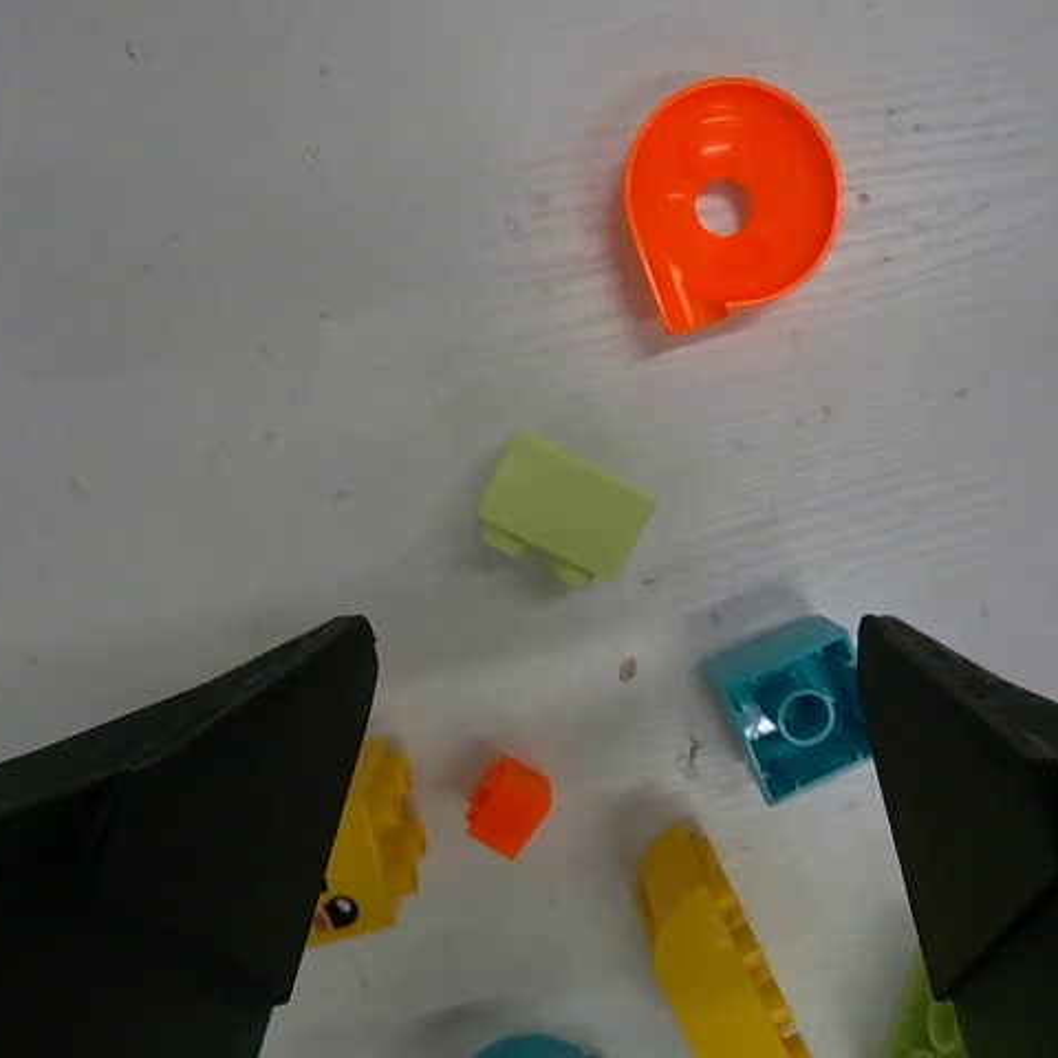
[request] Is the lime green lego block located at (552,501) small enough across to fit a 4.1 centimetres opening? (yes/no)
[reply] yes
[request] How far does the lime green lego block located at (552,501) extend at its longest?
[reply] 3 centimetres
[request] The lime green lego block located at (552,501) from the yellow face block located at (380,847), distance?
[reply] 8 centimetres
